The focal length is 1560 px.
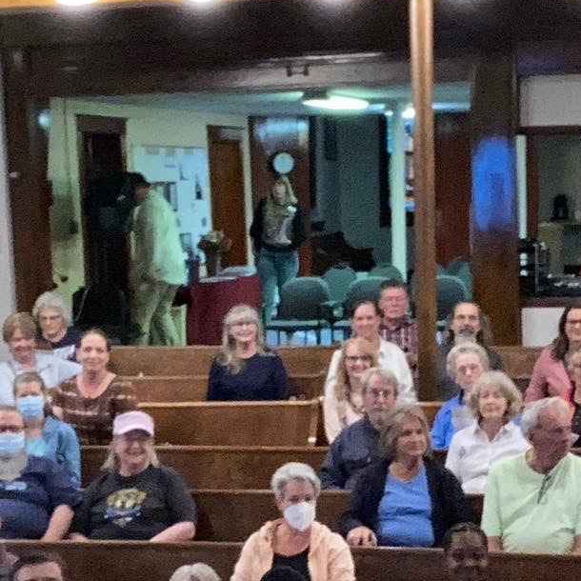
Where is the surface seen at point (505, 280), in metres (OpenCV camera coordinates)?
(1.58, -0.07, 11.46)

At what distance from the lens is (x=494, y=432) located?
21.8 ft

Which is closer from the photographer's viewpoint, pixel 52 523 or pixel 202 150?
pixel 52 523

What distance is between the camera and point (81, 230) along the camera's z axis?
13.5 metres

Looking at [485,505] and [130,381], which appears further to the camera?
[130,381]

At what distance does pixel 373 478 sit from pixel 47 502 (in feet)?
4.94

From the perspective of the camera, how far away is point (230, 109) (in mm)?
17045

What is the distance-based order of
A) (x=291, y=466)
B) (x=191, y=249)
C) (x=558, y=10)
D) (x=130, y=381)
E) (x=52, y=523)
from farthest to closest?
(x=191, y=249)
(x=558, y=10)
(x=130, y=381)
(x=52, y=523)
(x=291, y=466)

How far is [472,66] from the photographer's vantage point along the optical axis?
37.9ft

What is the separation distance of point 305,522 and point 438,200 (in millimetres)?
9753

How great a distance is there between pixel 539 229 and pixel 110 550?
8752 mm

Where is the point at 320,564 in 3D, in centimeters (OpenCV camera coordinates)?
(10, 94, 532)

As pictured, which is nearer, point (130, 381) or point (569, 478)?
point (569, 478)

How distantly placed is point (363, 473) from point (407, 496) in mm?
217

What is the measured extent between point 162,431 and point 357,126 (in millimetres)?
10810

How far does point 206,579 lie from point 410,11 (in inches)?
223

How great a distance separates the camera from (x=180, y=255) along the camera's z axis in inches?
491

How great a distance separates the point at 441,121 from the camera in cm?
1510

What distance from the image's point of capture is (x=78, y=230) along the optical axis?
13.5m

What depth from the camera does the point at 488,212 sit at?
11.5 m

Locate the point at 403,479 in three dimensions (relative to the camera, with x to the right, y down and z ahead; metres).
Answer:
(0.43, 0.73, 5.95)

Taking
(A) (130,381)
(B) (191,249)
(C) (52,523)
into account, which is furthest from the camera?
(B) (191,249)

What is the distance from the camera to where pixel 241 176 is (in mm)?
17721
